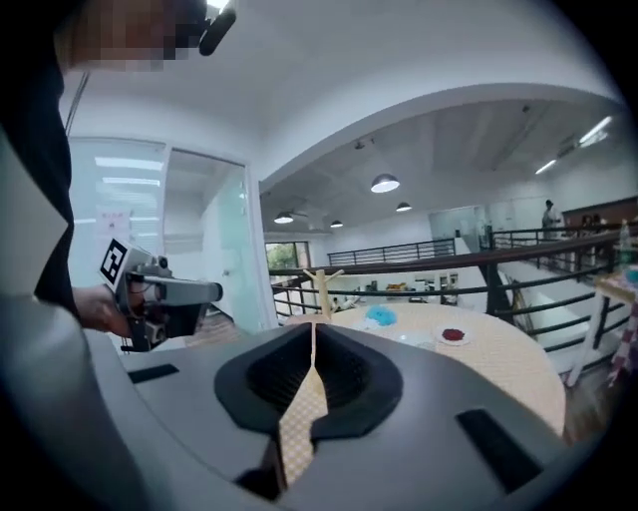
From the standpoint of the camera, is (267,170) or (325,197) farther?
(325,197)

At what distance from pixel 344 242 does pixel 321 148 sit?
243.74 inches

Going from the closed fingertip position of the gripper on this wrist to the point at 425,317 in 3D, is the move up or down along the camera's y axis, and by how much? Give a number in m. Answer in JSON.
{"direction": "down", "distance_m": 0.266}

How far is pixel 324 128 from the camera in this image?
3.904ft

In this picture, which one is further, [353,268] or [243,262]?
[243,262]

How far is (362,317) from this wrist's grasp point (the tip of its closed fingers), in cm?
74.9

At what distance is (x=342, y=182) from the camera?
188.57 inches

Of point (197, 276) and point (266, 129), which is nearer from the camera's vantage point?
point (266, 129)

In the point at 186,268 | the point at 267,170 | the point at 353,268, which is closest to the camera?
the point at 353,268

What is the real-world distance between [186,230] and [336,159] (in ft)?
13.889

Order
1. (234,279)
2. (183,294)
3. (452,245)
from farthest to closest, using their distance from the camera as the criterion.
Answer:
(452,245), (234,279), (183,294)

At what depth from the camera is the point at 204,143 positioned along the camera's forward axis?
121.9 centimetres

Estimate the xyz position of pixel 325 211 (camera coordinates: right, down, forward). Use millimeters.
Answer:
(371, -1552, 5747)

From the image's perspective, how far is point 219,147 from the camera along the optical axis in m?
1.361

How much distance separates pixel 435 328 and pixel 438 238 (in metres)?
6.178

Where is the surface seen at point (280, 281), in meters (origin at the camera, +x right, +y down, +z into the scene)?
(-1.482, 1.304, 6.146)

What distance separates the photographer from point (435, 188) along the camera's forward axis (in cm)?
454.3

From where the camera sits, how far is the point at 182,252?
311.2 centimetres

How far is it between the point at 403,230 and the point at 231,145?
6272 mm

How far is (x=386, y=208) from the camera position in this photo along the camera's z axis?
5.772m

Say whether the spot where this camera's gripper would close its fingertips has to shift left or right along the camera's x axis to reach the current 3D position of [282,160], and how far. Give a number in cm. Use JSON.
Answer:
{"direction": "left", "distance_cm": 37.4}

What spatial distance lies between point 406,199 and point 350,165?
2.980 metres

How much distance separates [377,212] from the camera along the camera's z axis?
19.737 ft

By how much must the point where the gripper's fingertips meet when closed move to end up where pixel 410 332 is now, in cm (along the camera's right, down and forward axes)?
(39.1, 28.1, 40.4)

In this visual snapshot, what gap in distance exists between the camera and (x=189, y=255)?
325.3 centimetres

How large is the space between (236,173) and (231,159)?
11.29 inches

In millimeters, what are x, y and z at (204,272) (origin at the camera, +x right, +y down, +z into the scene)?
(-2892, 577, 3385)
